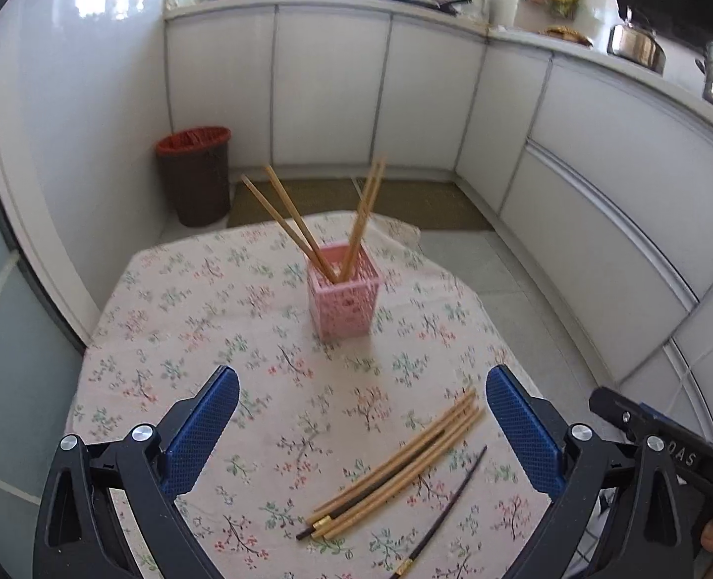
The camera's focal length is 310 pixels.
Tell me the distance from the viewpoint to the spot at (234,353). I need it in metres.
About 0.360 metres from the camera.
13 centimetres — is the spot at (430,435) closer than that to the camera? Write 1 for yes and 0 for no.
0
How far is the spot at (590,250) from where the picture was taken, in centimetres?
Approximately 63.8 centimetres.
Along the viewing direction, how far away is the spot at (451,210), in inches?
That's 46.4 inches.
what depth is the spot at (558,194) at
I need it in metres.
Its depth is about 0.722 metres.
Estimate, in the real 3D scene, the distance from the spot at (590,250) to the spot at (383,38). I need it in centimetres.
roughly 96.8 centimetres
